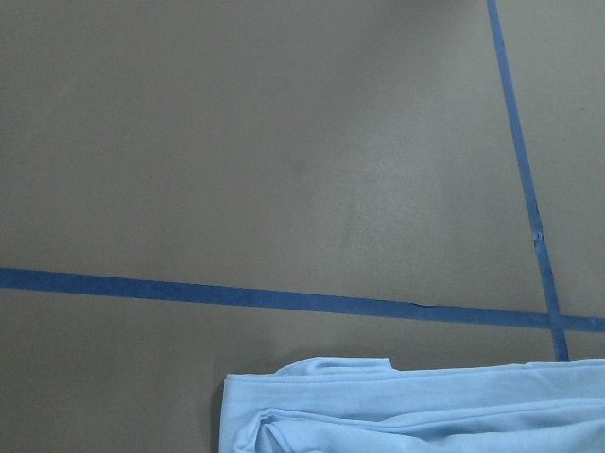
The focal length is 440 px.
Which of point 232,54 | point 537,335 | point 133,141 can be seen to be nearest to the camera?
point 133,141

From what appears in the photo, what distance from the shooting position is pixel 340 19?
341 millimetres

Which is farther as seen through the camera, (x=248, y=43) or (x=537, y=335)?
(x=248, y=43)

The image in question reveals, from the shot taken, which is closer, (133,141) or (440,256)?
(133,141)

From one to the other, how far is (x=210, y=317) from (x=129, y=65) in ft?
0.555

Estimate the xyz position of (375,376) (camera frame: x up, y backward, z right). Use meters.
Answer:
(-0.078, -0.234, 0.039)

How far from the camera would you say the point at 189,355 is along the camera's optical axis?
0.738ft

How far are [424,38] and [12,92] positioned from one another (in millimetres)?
297

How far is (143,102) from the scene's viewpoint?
10.72 inches

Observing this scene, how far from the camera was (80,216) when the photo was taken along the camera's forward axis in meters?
0.238

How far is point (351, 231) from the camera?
275 millimetres

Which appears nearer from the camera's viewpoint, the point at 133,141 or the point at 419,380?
the point at 419,380

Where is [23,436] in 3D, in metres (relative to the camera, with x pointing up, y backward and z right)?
(-0.093, -0.195, -0.125)

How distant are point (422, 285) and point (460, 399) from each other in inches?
2.68

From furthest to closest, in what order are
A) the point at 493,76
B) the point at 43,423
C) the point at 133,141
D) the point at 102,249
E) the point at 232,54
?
1. the point at 493,76
2. the point at 232,54
3. the point at 133,141
4. the point at 102,249
5. the point at 43,423

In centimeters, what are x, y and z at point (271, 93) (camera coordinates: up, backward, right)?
(9.2, -29.9, -2.1)

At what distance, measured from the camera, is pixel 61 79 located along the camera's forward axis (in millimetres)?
264

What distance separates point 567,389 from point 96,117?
12.84 inches

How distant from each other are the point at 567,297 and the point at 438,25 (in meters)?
0.238

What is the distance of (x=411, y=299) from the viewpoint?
0.882ft

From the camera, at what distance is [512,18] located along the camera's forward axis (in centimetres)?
39.8

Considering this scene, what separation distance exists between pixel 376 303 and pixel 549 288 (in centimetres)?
13.0

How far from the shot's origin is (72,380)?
0.207m
